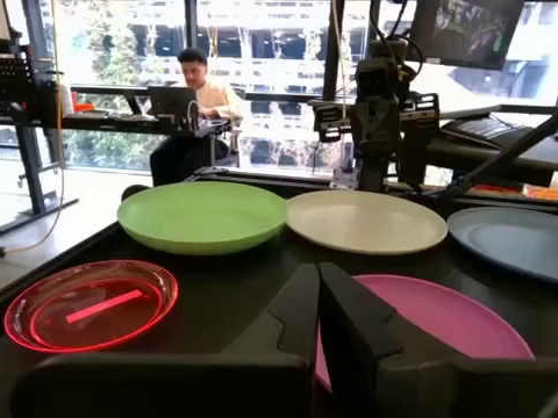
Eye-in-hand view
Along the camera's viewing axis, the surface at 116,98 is 2.802 m out.
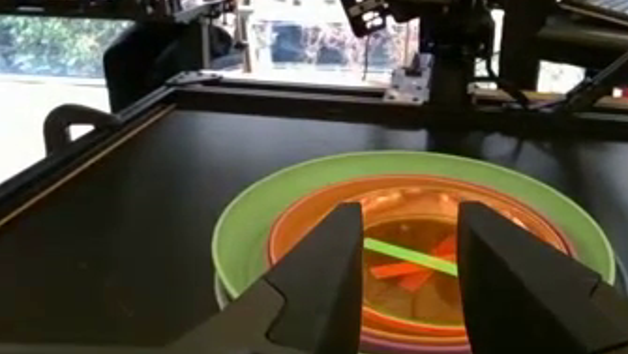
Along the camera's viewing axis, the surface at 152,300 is 0.411 m out.
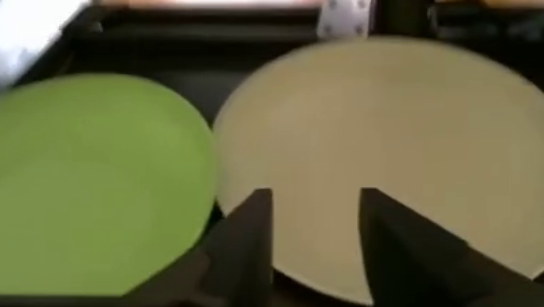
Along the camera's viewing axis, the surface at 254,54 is 0.434 m out.
